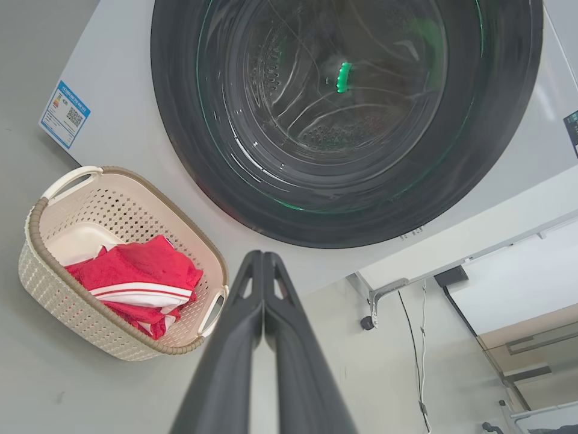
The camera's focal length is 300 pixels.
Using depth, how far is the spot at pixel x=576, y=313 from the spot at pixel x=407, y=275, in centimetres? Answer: 217.0 centimetres
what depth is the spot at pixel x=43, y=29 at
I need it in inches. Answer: 24.9 inches
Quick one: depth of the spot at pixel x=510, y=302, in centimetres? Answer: 260.3 centimetres
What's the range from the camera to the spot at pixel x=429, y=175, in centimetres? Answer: 40.3 centimetres
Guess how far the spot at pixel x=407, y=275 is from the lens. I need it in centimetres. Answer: 120.9 centimetres
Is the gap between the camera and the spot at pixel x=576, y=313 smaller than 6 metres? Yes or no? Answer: yes
